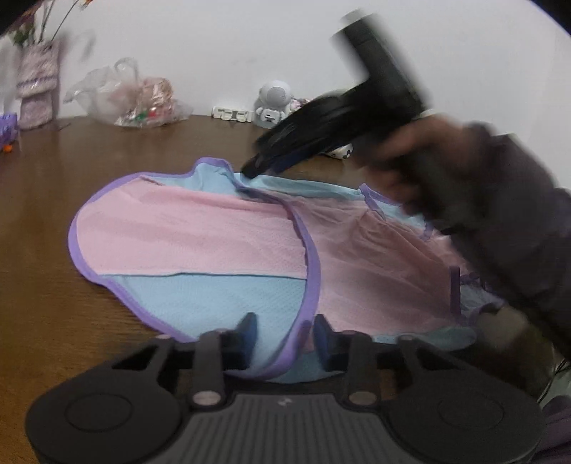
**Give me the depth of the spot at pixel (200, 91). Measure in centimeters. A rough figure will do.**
around 57 cm

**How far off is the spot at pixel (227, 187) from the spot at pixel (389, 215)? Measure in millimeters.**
around 217 mm

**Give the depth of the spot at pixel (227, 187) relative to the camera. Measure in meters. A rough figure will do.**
around 0.30 m

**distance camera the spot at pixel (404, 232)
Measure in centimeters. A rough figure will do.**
around 31 cm

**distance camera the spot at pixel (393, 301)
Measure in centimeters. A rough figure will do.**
around 22 cm

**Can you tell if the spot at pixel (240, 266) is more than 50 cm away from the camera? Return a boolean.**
false

